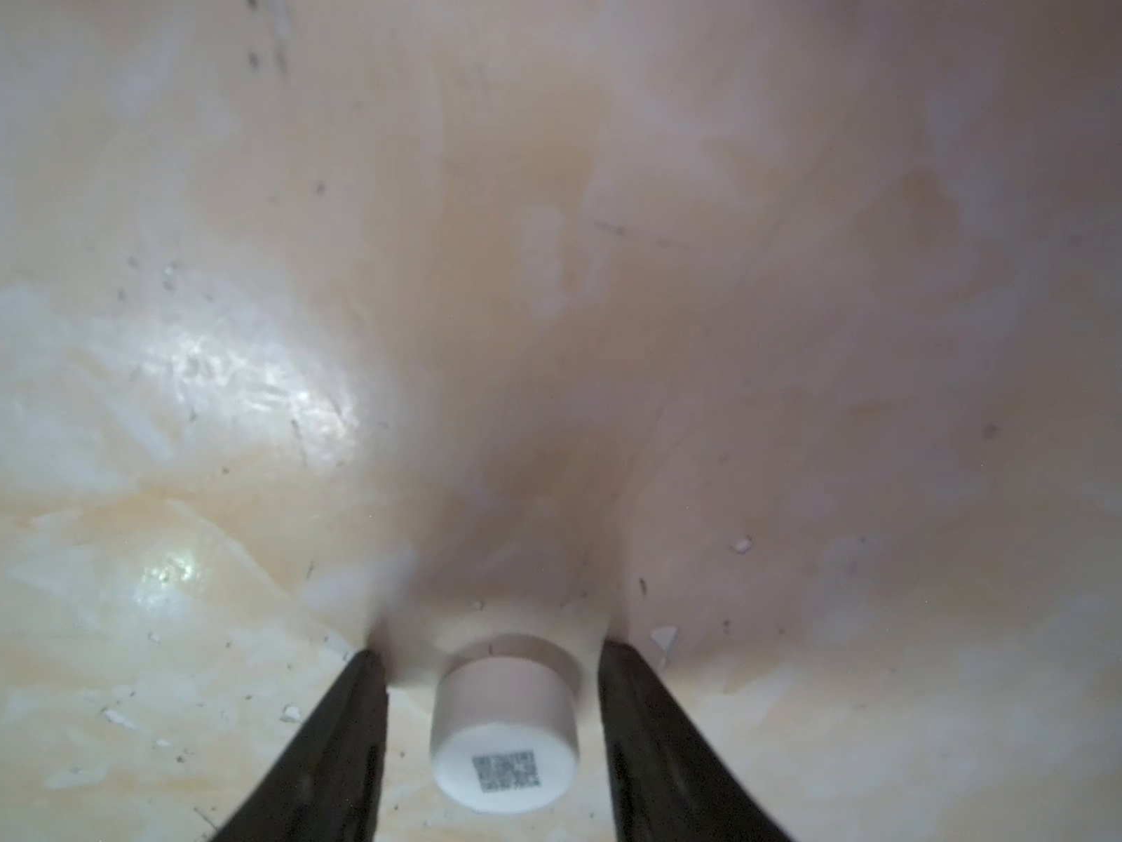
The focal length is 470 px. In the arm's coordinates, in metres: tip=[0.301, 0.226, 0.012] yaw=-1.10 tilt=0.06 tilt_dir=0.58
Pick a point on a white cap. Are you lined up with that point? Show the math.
White cap: at (504, 729)
Spot straight below the gripper: (496, 674)
Gap right in the picture ~ 0.001 m
Gap up in the picture ~ 0.002 m
Picture right, in the arm's axes = (cos(yaw), sin(yaw)) = (cos(-1.10), sin(-1.10)) = (0.454, -0.891)
Picture up, in the arm's axes = (-sin(yaw), cos(yaw)) = (0.891, 0.454)
Move = gap right * picture right + gap up * picture up = 0.001 * (0.454, -0.891) + 0.002 * (0.891, 0.454) = (0.002, 0.000) m
New position = tip + move = (0.301, 0.226) + (0.002, 0.000) = (0.303, 0.226) m
Length of the move = sqrt(0.002**2 + 0.000**2) = 0.002 m
Lined up (within 0.02 m)? 0.002 < 0.02, so yes
